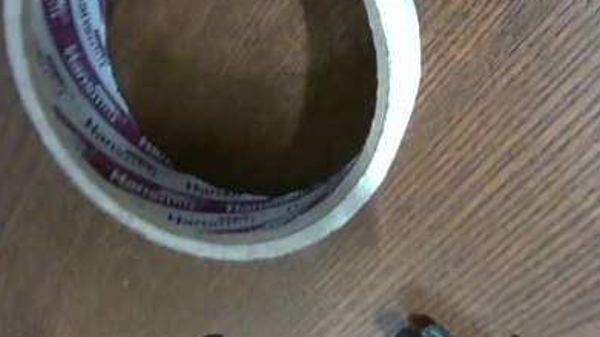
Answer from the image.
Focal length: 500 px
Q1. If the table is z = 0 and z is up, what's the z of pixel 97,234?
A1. Its height is 0.0 in.

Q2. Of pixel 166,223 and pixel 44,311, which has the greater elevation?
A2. Pixel 166,223 is higher.

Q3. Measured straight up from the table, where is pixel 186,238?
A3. It's 1.0 in up.

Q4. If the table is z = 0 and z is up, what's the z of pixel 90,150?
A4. Its height is 0.8 in.

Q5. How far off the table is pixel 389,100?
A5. It's 1.0 in up.

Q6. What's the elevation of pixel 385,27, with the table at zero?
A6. Its height is 1.0 in.

